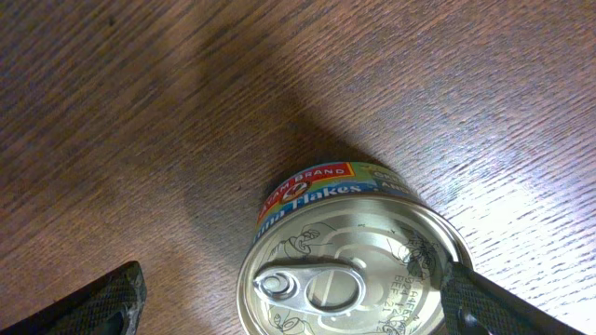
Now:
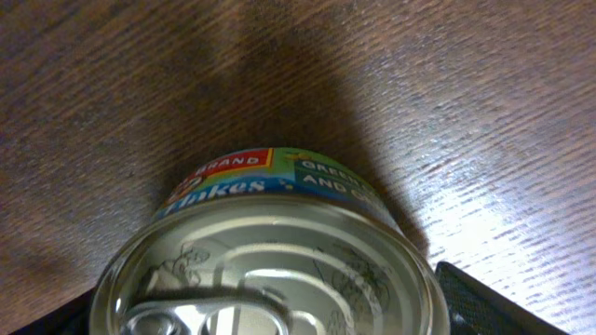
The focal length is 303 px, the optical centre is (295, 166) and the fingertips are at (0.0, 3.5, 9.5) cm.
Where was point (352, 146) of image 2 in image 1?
[399, 156]
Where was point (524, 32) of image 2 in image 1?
[523, 63]
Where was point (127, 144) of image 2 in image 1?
[237, 167]
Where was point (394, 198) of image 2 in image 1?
[433, 192]
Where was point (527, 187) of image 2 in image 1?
[540, 176]
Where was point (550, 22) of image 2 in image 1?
[542, 55]
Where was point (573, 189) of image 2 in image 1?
[579, 175]
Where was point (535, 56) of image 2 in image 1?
[534, 79]
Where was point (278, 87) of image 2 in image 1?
[344, 118]
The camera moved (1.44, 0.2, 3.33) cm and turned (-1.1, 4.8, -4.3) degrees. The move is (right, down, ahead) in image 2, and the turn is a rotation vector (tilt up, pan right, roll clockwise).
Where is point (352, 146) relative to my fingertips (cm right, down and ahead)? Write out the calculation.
Match in image 1: (399, 156)
Lens distortion: small
With the camera's turn undone = (399, 156) rotated by (1.1, -4.8, 4.3) degrees = (372, 157)
Shift in x = 372 − 352 = 20 px
Pixels from centre = 372 − 295 = 77 px
Depth = (focal length × move right − pixels from centre × move ahead) ÷ shift = (303 × 1.44 − 77 × 3.33) ÷ 20 = (436.32 − 256.41) ÷ 20 = 179.91 ÷ 20 = 9.0 cm
Right of the camera = (x − centre x) × depth ÷ focal length = (352 − 295) × 9.0 ÷ 303 = 1.7 cm
Down from the camera = (y − centre y) × depth ÷ focal length = (146 − 166) × 9.0 ÷ 303 = -0.6 cm
Offset = (right, down, depth) − fingertips = (1.7, -0.6, 9.0) − (0.0, 3.5, 9.5) = (1.7, -4.1, -0.5) cm
Between the fingers? no
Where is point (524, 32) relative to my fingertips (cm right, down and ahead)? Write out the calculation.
Match in image 1: (523, 63)
Lens distortion: small
With the camera's turn undone = (523, 63) rotated by (1.1, -4.8, 4.3) degrees = (493, 78)
Shift in y = 78 − 32 = 46 px
Pixels from centre = 78 − 166 = -88 px
Depth = (focal length × move down − pixels from centre × move ahead) ÷ shift = (303 × 0.2 − (-88) × 3.33) ÷ 46 = (60.6 − (-293.04)) ÷ 46 = 353.64 ÷ 46 = 7.7 cm
Right of the camera = (x − centre x) × depth ÷ focal length = (524 − 295) × 7.7 ÷ 303 = 5.8 cm
Down from the camera = (y − centre y) × depth ÷ focal length = (32 − 166) × 7.7 ÷ 303 = -3.4 cm
Offset = (right, down, depth) − fingertips = (5.8, -3.4, 7.7) − (0.0, 3.5, 9.5) = (5.8, -6.9, -1.8) cm
Between the fingers? no
